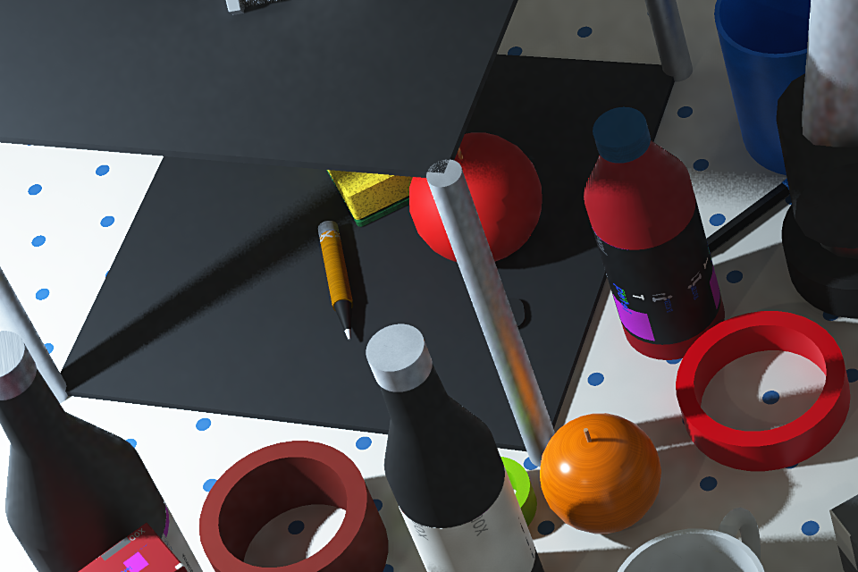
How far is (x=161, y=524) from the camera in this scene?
144.8cm

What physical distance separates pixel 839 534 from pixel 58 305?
1.851 feet

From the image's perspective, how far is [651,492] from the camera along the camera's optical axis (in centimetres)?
153.7

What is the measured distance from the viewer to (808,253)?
1.614 m

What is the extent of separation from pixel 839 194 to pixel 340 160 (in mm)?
289

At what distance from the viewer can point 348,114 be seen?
1.473 meters

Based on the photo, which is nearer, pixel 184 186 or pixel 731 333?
pixel 731 333

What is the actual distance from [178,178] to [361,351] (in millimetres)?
213

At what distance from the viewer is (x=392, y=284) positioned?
171.9 centimetres

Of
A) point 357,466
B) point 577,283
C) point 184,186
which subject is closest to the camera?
point 357,466

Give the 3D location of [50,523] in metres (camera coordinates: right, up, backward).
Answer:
(-0.192, -0.120, -1.406)

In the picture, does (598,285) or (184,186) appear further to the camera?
(184,186)

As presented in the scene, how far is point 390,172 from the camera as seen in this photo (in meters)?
1.443

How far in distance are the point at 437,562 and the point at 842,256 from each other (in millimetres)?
312

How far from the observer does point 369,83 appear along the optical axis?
1484 mm

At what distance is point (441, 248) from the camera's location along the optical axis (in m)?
1.680

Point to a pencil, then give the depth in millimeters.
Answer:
(748, 216), 1679 millimeters

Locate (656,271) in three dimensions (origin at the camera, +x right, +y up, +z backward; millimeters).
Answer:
(129, 8, -1572)
